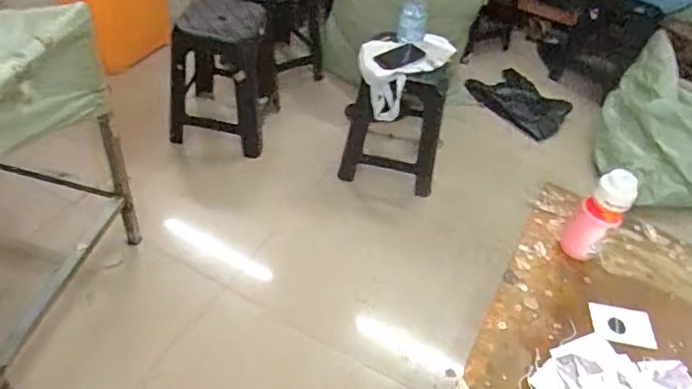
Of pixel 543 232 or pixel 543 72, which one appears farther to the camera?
pixel 543 72

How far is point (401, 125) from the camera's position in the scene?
2.076 meters

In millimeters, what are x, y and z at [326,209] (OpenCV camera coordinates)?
(-70, 56, 2057)

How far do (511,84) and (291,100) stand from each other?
3.103 ft

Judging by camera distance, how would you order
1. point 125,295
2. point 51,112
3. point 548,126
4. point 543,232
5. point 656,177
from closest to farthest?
point 543,232 → point 51,112 → point 125,295 → point 656,177 → point 548,126

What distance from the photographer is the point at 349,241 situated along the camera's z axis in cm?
201.4

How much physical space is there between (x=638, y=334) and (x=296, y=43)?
5.963ft

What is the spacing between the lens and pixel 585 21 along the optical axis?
2461mm

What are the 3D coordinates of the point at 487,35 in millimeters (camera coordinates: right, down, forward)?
(685, -771, 2738)

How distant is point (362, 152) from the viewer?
2013mm

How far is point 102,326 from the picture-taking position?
162.3 cm

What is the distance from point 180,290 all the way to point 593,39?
6.492 feet

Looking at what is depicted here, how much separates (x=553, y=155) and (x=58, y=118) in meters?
1.693

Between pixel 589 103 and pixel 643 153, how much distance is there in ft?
1.677

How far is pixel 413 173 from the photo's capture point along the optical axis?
6.533 feet

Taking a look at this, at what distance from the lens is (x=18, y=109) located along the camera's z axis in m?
1.099

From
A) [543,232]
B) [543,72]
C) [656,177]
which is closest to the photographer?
[543,232]

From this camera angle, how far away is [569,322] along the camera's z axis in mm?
831

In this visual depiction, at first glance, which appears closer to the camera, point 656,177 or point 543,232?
point 543,232

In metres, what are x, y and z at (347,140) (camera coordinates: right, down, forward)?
(0.005, -0.189, 1.986)

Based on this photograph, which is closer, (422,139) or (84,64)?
(84,64)

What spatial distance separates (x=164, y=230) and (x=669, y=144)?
6.026 feet

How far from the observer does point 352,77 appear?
2135 mm
